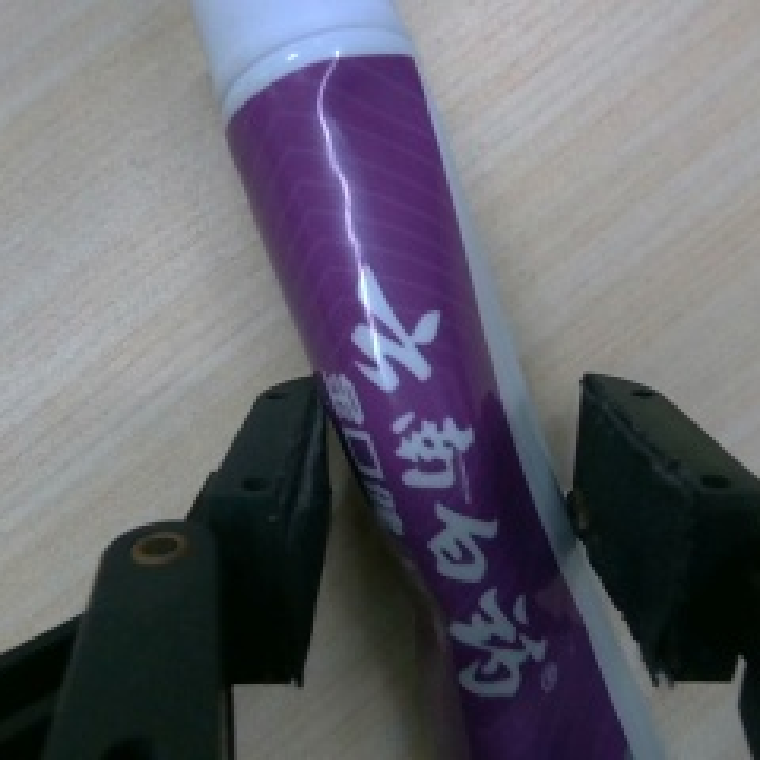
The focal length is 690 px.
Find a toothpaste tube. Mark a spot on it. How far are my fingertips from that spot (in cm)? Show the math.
Where the fingertips would meet: pixel (457, 425), depth ≈ 11.4 cm
Toothpaste tube: pixel (327, 112), depth ≈ 7.2 cm
Ahead = object depth - fingertip depth = 7.2 - 11.4 = -4.2 cm
Right of the fingertips ≈ -1.7 cm
Down from the fingertips ≈ -3.6 cm
Straight-line distance = sqrt(ahead^2 + right^2 + down^2) = sqrt((-4.2)^2 + (-1.7)^2 + (-3.6)^2) = 5.8 cm
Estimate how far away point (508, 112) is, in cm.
11.4
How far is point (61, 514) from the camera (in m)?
0.11
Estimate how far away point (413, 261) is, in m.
0.07
